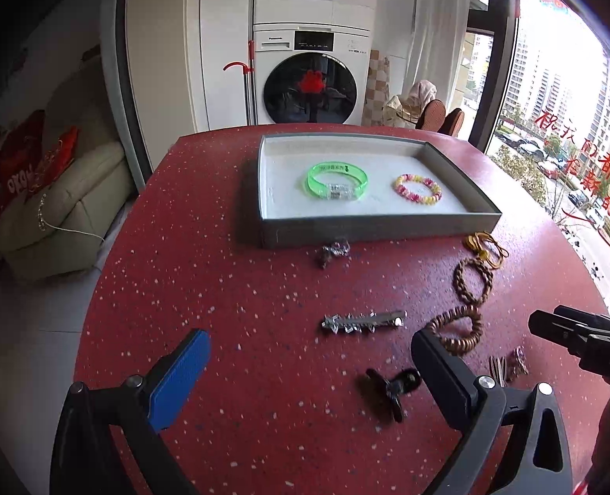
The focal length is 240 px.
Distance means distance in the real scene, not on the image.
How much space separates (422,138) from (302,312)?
51.6 cm

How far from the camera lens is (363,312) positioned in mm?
180

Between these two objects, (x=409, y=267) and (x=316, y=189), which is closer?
(x=409, y=267)

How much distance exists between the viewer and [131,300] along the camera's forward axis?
18.0 centimetres

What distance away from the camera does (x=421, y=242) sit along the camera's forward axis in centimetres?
23.7

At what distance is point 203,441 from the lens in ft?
0.354

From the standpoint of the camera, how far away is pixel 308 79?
1022 millimetres

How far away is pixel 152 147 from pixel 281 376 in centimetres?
113.2

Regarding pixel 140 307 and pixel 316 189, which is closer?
pixel 140 307

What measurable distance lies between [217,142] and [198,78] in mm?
828

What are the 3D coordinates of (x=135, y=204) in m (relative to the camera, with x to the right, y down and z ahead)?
(-0.244, -0.065, 0.282)

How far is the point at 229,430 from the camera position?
11.6cm

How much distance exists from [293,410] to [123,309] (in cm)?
17.6

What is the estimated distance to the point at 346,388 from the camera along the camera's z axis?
0.455 ft

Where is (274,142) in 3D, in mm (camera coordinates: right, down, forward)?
(-48, -164, 347)

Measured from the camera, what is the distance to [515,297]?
186 millimetres

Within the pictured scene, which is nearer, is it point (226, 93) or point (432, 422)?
point (432, 422)
